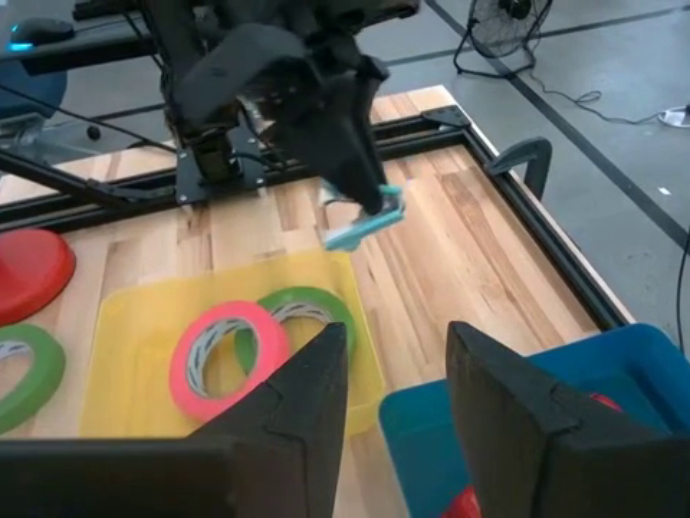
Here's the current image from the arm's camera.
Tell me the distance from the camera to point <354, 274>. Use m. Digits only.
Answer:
0.55
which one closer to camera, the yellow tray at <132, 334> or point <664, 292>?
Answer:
yellow tray at <132, 334>
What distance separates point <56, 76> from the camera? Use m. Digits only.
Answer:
2.06
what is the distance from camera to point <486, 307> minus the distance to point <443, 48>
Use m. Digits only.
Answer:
-2.40
